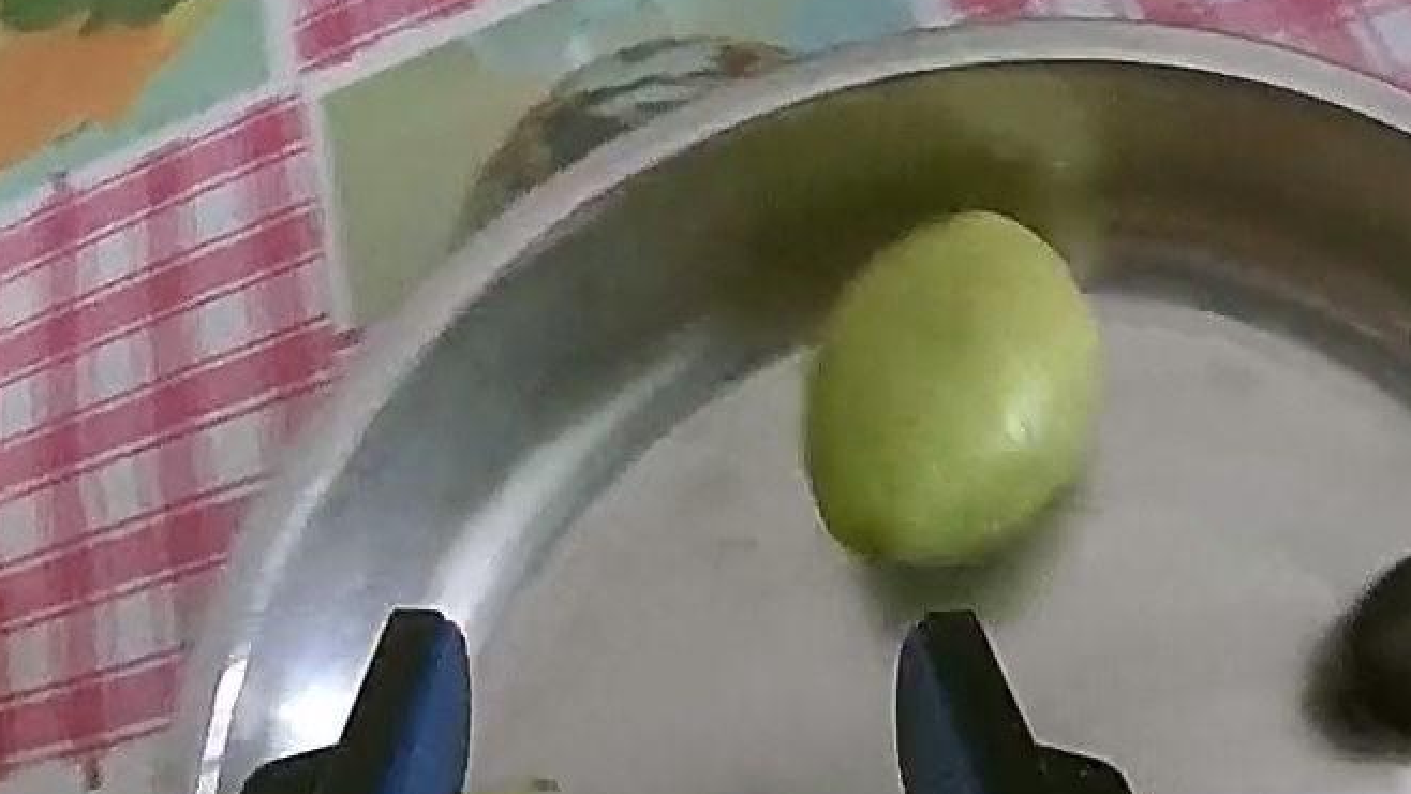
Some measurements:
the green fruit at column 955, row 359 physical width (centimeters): 4.0
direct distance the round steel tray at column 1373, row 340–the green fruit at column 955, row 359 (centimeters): 6.8
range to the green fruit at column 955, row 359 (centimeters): 17.0
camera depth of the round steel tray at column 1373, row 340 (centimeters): 17.7
